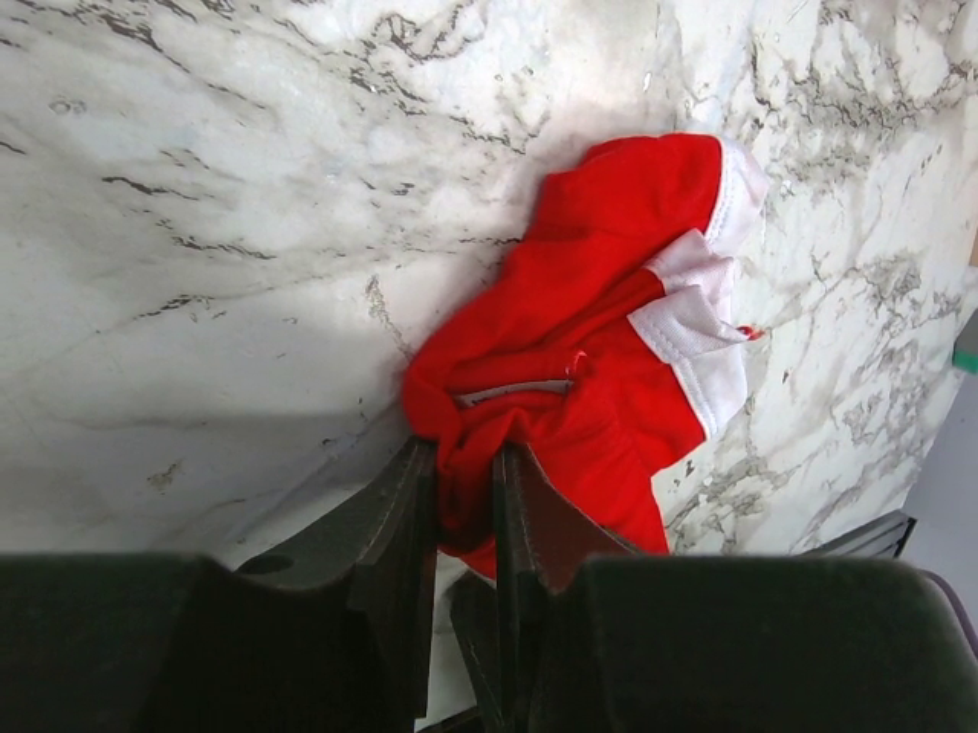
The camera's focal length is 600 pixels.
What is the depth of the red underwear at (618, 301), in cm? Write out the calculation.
Actual span ≈ 12.7 cm
Edges: (478, 571), (705, 136)
Span in pixels = √((705 - 478)² + (571 - 136)²) = 491 px
Depth = focal length × actual span / span in pixels = 600 × 12.7 / 491 = 15.5 cm
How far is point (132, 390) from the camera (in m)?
0.107
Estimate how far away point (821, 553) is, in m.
0.481
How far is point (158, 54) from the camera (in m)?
0.092
